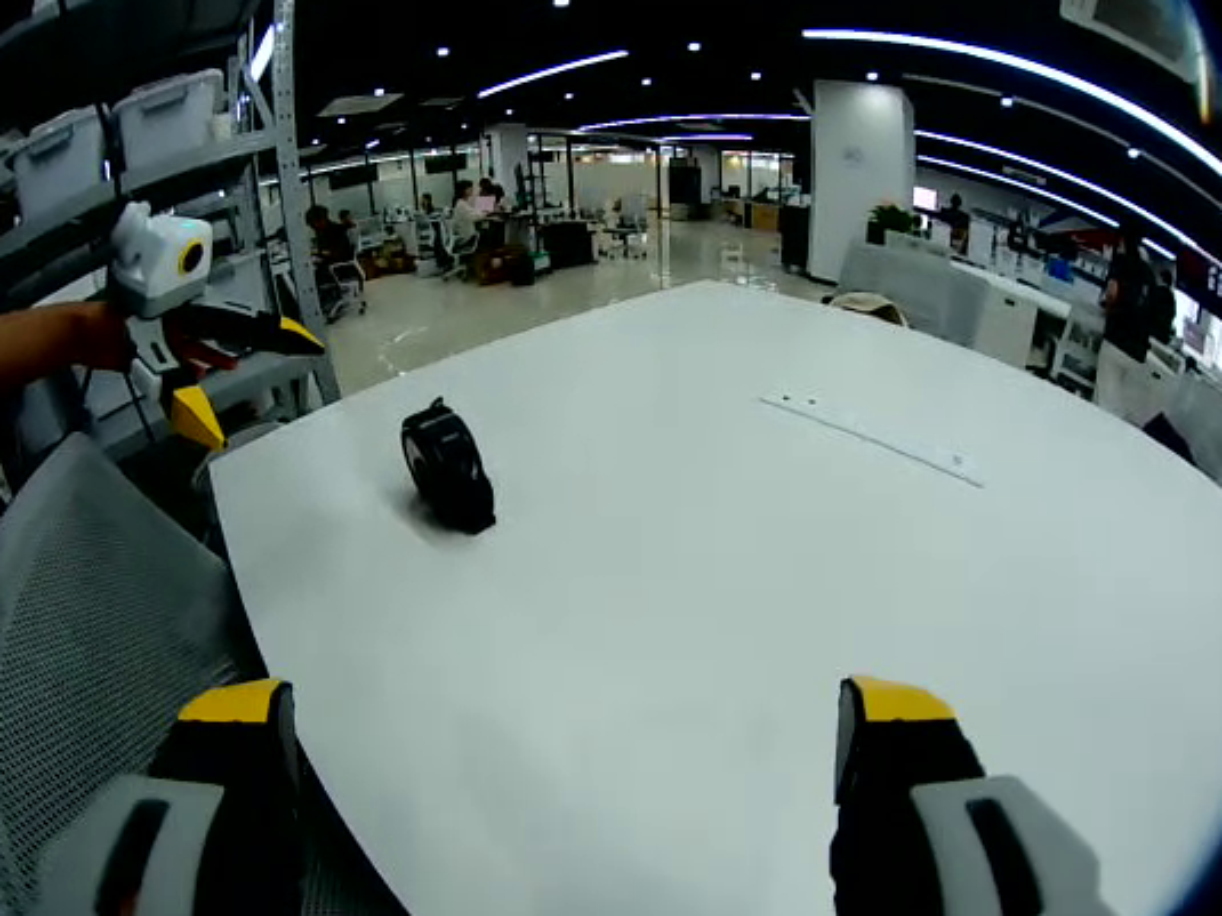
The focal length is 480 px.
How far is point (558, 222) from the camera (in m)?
5.028
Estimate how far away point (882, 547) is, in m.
0.330
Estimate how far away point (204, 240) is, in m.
0.251
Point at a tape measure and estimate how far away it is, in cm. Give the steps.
Position in the image: (451, 464)
Endpoints: (423, 409), (473, 534)
Apparent size = sqrt((473 - 423)^2 + (534 - 409)^2) = 135 px
True size ≈ 10.9 cm
Distance from the camera = focal length * true size / apparent size = 480 * 10.9 / 135 = 38.8 cm
